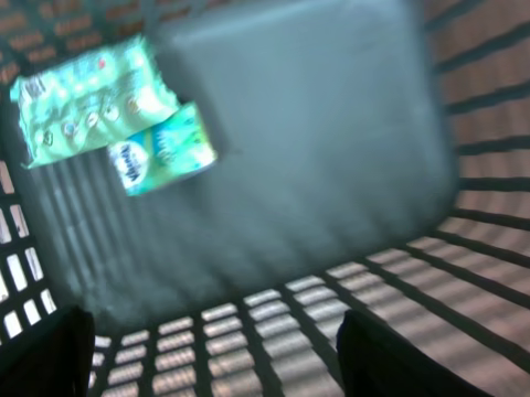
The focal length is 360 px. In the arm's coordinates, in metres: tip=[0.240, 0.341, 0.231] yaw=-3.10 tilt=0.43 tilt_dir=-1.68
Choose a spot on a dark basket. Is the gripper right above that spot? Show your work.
Dark basket: pixel (477, 288)
Spot straight below the gripper: (194, 230)
Error right in the image ≈ 0.170 m
Error up in the image ≈ -0.023 m
Image right, in the arm's axes = (cos(yaw), sin(yaw)) = (cos(-3.10), sin(-3.10)) = (-0.999, -0.042)
Image up, in the arm's axes = (-sin(yaw), cos(yaw)) = (0.042, -0.999)
Move = error right · image right + error up · image up = 0.170 · (-0.999, -0.042) + (-0.023) · (0.042, -0.999) = (-0.171, 0.016) m
New position = tip + move = (0.240, 0.341) + (-0.171, 0.016) = (0.069, 0.357) m
Distance to move = √((-0.171)² + 0.016²) = 0.172 m
Lined up (within 0.02 m)? 0.172 ≥ 0.02, so no
